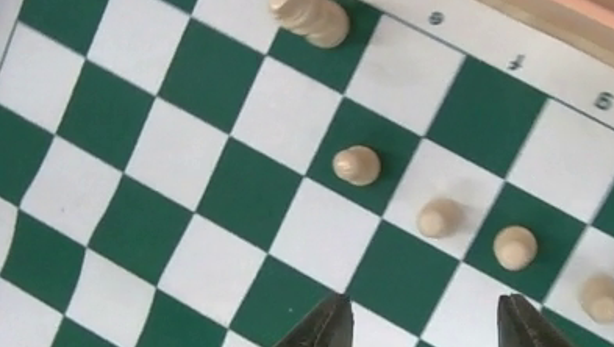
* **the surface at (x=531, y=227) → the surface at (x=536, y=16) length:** 8.2 centimeters
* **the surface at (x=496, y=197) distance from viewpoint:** 26.1 centimeters
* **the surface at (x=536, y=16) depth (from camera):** 25.7 centimeters
